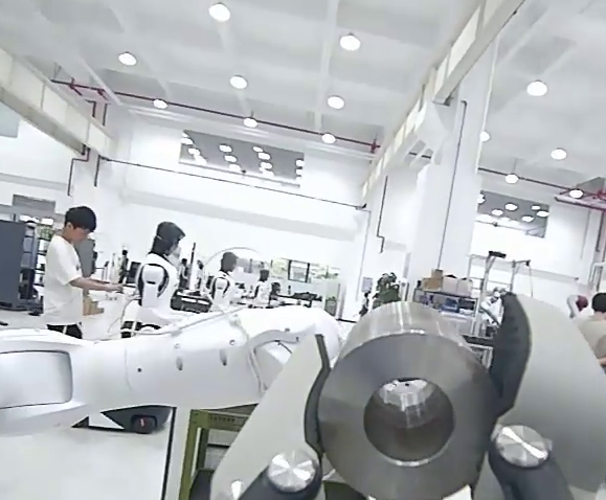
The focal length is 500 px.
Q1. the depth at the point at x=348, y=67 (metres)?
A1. Roughly 5.69 m

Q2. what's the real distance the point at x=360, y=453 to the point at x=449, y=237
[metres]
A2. Roughly 4.42 m

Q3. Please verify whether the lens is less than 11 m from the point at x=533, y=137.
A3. Yep

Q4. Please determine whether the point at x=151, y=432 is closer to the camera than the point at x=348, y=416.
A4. Nope

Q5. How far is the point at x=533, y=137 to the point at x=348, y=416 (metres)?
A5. Roughly 6.53 m

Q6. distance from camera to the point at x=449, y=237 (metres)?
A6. Roughly 4.34 m

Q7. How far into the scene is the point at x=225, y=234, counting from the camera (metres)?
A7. Roughly 6.67 m

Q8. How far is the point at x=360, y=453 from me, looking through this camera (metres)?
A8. Roughly 0.10 m

